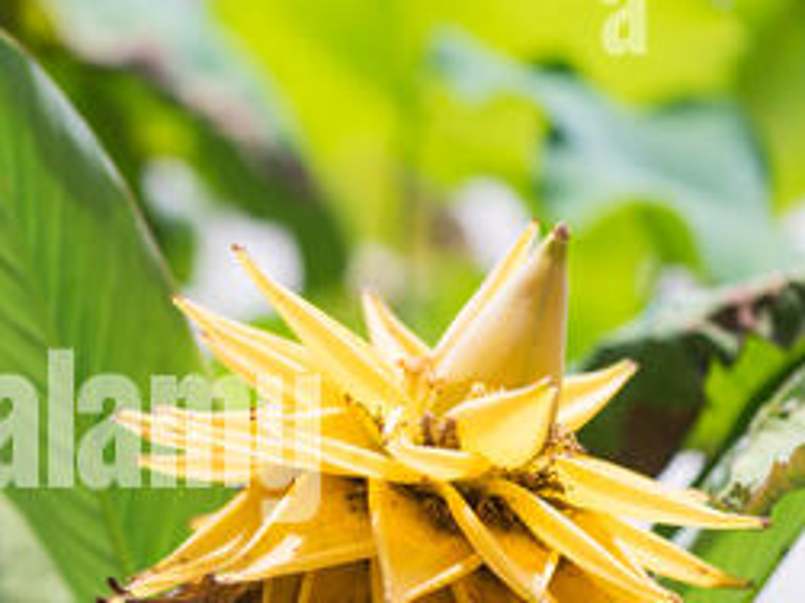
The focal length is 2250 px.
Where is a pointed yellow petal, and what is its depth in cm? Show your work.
Location: (639, 498)
Opposite edges: (556, 473), (761, 527)
Span in the image = sqrt((761 - 556)**2 + (527 - 473)**2) = 212 px
True span ~ 6.3 cm
Distance = focal length * true span / span in the image = 2250 * 6.3 / 212 = 66.9 cm
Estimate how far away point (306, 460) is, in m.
0.648
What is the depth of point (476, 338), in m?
0.683
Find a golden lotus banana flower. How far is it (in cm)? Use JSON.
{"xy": [434, 508], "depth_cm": 66.0}
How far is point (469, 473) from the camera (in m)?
0.650
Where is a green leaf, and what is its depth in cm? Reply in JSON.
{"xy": [33, 277], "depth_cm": 86.3}
